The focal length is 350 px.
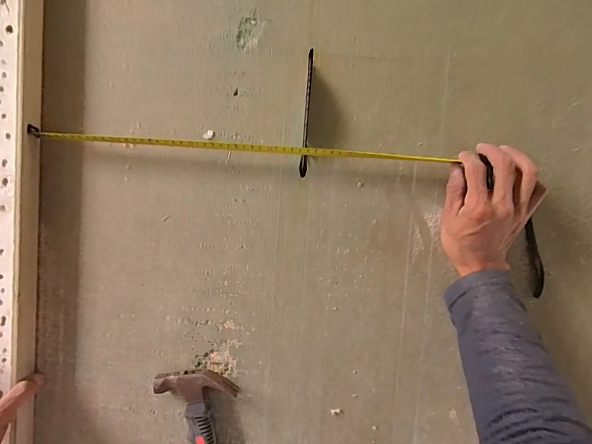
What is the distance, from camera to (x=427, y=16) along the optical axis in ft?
1.494

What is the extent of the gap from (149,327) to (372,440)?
33.7cm

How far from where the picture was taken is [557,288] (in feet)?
1.511

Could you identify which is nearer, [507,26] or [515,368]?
[515,368]

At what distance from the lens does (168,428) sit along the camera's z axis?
17.98 inches

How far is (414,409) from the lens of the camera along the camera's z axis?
1.512 feet

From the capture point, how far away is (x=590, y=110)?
1.516 ft

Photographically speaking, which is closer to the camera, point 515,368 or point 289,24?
point 515,368

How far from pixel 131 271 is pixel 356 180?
0.322 meters

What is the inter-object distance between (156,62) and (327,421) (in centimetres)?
52.5

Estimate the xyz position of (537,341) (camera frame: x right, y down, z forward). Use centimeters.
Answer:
(25.3, 12.7, 36.7)

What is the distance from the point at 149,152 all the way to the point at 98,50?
0.471 feet

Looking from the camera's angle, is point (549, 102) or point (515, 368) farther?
point (549, 102)

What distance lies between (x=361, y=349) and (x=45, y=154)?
1.598 ft

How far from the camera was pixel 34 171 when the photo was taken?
434 millimetres

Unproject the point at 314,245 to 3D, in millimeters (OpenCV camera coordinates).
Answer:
(24, 32, 460)

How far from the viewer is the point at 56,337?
45.3cm

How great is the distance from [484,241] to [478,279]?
0.045m

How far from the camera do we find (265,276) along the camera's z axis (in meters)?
0.458

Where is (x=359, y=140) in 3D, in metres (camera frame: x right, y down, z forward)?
(0.080, -0.105, 0.457)

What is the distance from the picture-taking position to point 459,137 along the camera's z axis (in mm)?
460
